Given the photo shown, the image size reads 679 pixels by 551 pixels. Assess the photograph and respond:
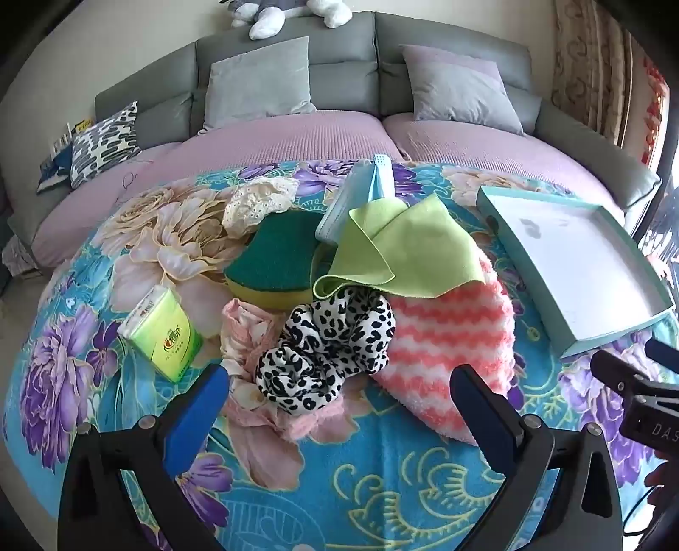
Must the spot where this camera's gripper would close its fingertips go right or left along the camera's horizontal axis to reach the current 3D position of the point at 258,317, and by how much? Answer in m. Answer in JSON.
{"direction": "left", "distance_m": 0.055}

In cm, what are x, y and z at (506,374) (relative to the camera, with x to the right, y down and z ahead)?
(10.8, 5.3, 13.7)

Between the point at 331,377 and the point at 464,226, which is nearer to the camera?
the point at 331,377

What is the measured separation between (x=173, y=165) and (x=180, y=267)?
0.45m

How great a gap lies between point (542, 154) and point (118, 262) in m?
0.98

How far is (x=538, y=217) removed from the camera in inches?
10.94

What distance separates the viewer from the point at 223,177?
38.3cm

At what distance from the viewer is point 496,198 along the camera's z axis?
287 millimetres

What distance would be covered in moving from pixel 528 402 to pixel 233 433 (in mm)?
208

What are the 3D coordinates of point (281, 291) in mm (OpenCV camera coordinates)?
(-41, 0, 184)

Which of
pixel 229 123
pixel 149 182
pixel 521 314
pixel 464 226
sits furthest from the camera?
pixel 229 123

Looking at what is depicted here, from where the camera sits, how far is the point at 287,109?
0.67m

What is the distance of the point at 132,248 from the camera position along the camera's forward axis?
26.6cm

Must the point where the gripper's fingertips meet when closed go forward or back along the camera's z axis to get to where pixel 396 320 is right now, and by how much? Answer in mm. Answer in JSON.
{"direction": "forward", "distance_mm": 39}

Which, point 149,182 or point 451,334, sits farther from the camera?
point 149,182

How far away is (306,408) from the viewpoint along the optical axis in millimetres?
123

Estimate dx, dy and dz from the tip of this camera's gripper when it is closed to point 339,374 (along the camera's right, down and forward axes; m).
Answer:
(0.001, 0.011, 0.008)

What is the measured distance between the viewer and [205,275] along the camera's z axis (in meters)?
0.24

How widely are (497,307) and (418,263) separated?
0.194 feet

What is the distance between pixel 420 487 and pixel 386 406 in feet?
0.19

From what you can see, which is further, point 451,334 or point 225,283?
point 225,283

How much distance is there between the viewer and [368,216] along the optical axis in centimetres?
19.1

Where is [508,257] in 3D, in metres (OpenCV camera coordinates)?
(0.183, -0.037, 0.236)

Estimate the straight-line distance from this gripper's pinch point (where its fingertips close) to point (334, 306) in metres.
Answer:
0.03

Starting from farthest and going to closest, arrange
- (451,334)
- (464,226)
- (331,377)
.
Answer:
1. (464,226)
2. (451,334)
3. (331,377)

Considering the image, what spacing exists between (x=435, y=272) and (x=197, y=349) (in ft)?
0.61

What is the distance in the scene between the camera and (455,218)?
28.1cm
